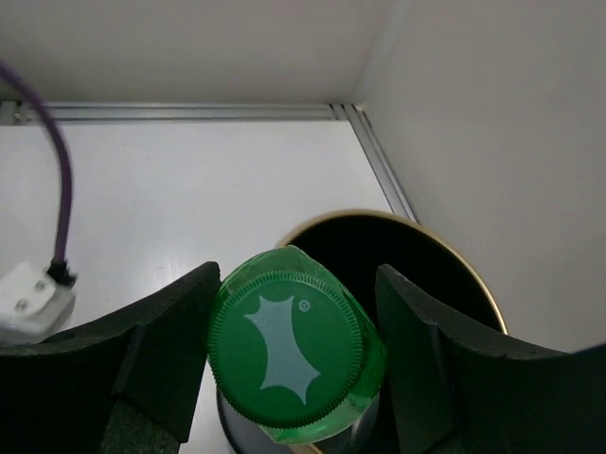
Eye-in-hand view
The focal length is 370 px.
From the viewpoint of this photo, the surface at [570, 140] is 0.449 meters away.
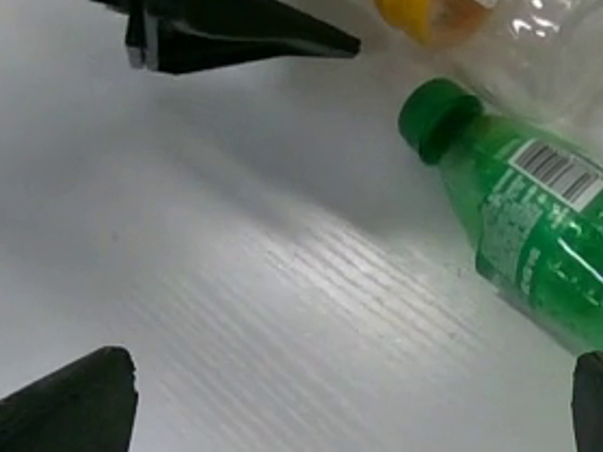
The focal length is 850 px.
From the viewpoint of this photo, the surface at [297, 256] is 0.354 meters away.
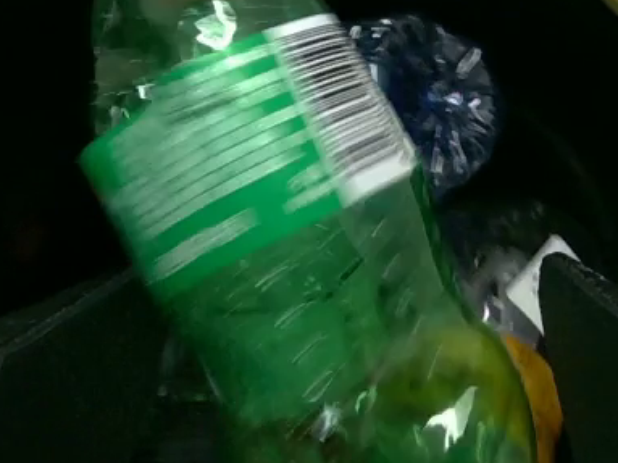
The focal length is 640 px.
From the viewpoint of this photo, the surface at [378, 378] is 0.109 meters away.
